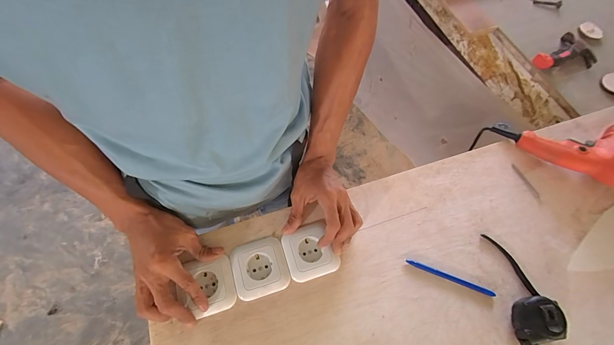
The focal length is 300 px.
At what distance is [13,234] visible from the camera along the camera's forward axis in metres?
1.194

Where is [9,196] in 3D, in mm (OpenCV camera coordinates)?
(-1243, 102, 1253)

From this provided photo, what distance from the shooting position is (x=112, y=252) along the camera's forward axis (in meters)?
1.195

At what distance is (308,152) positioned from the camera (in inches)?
19.16

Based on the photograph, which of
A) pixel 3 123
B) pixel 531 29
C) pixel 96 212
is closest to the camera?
pixel 3 123

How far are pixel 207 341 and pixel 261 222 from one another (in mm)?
181

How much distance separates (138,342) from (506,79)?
1.472 meters

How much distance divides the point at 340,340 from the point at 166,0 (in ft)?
1.433

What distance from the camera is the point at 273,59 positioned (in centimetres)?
29.3

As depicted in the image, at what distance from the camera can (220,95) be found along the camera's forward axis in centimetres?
30.6

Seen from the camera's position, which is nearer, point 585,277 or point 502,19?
point 585,277

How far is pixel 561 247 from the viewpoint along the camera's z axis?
0.483 metres

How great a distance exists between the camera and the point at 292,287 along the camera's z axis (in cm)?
44.9

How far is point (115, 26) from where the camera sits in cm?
20.9

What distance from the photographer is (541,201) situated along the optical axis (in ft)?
1.711

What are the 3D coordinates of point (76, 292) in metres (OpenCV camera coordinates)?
(-0.864, 0.449, 1.126)

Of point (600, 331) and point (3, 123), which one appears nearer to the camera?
point (3, 123)

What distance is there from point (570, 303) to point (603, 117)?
41.1cm

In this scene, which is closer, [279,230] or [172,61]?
[172,61]

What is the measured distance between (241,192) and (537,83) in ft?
2.506

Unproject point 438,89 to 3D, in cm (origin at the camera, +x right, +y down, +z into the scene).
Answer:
(46.5, -29.5, 106.1)

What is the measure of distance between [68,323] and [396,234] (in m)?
1.248

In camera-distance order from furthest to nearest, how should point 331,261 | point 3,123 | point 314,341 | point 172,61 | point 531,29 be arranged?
1. point 531,29
2. point 331,261
3. point 314,341
4. point 3,123
5. point 172,61
